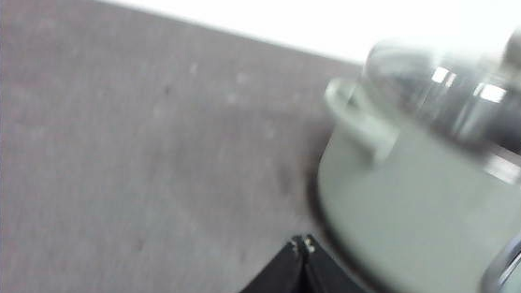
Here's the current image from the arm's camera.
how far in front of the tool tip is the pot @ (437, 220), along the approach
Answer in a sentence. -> Along the tool axis, the pot @ (437, 220) sits beyond the tool tip by 0.133 metres.
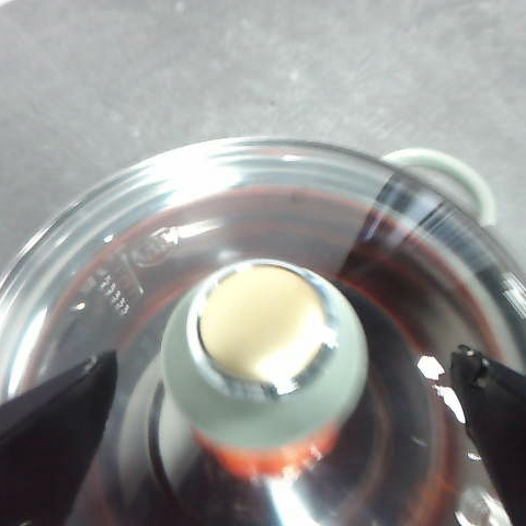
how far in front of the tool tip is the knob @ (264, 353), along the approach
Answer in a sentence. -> Along the tool axis, the knob @ (264, 353) sits beyond the tool tip by 0.015 metres.
